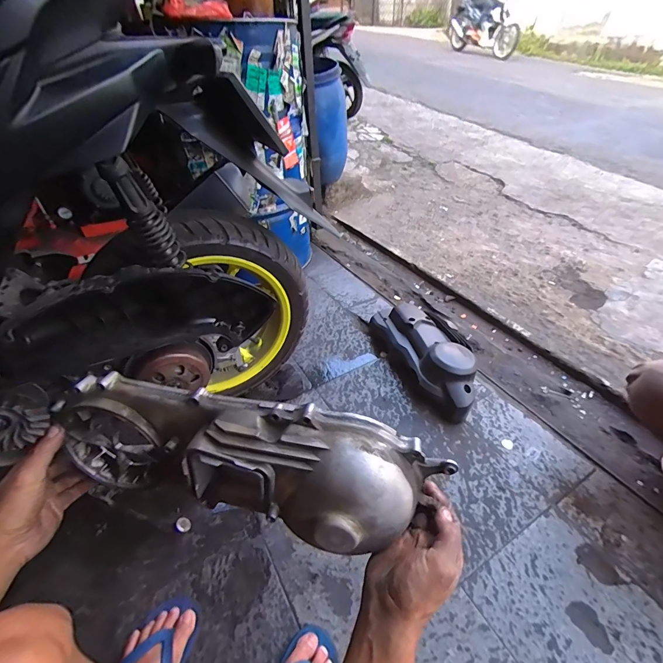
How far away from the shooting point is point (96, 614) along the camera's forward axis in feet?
2.064

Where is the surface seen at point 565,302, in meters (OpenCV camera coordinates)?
(0.965, -0.120, 1.426)

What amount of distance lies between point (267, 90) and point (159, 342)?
3.123ft

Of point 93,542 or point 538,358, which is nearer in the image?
point 93,542

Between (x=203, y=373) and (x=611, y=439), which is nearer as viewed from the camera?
(x=203, y=373)

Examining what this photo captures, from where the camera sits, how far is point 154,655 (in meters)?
0.555

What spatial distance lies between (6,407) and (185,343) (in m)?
0.297

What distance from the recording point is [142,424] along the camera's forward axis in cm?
37.9

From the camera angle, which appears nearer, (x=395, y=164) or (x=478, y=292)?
(x=478, y=292)

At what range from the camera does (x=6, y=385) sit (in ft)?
1.623

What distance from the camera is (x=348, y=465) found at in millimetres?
328

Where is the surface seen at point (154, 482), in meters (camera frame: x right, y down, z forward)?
(-0.220, 0.187, 0.428)

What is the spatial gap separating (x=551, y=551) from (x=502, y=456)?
21.4 centimetres

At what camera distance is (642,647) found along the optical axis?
0.590 meters

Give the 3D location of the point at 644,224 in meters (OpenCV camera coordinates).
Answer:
(1.679, -0.575, 1.851)

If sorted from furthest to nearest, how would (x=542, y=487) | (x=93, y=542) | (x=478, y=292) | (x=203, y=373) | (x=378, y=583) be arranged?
1. (x=478, y=292)
2. (x=542, y=487)
3. (x=93, y=542)
4. (x=203, y=373)
5. (x=378, y=583)

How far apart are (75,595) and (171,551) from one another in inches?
6.92

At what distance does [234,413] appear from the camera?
36.3 cm

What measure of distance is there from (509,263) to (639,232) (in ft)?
2.578

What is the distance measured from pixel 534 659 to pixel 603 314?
1231 mm

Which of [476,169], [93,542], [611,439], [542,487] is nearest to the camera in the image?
[93,542]

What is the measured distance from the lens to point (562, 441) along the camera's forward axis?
907 mm

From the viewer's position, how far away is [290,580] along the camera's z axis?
2.218 feet
